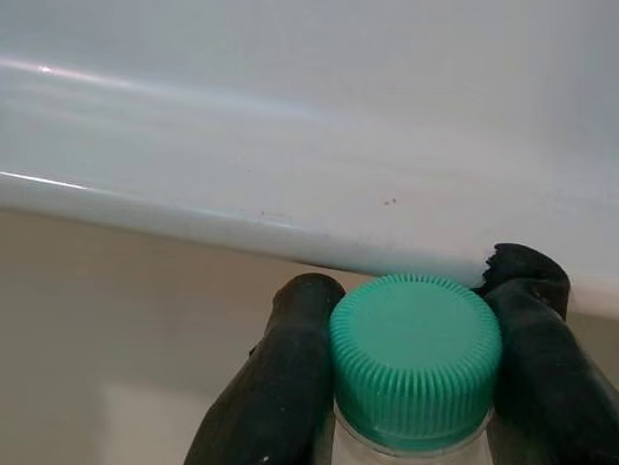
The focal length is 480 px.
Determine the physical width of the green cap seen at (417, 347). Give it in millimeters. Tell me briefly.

To fit around the green cap seen at (417, 347), the fingers should spread 26 mm.

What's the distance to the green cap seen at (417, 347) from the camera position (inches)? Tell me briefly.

Along the camera's viewing axis, the green cap seen at (417, 347) is 3 in out.

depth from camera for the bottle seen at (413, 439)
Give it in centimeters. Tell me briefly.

Along the camera's viewing axis, the bottle seen at (413, 439) is 7 cm out.

